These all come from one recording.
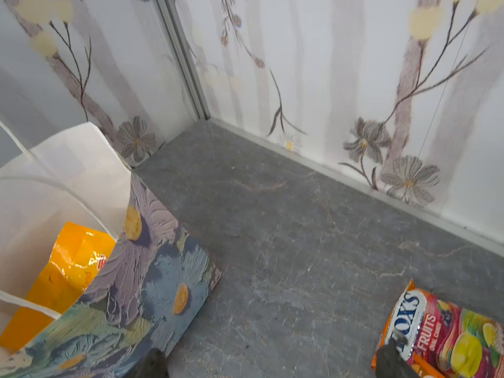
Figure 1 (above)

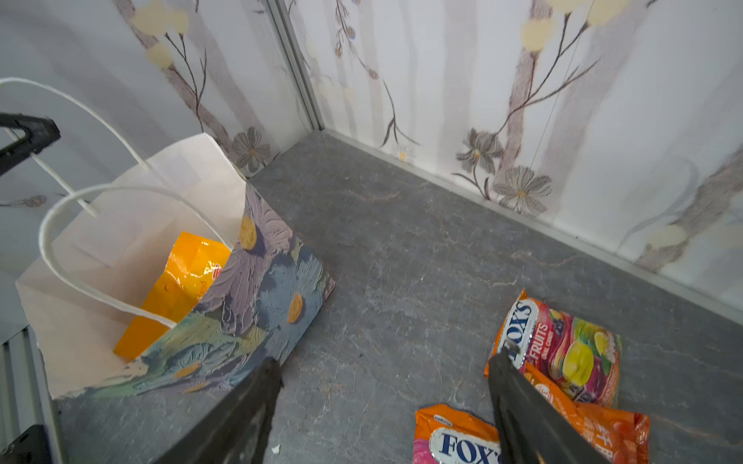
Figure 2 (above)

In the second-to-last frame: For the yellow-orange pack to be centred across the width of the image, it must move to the right.
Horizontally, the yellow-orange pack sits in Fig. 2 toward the left.
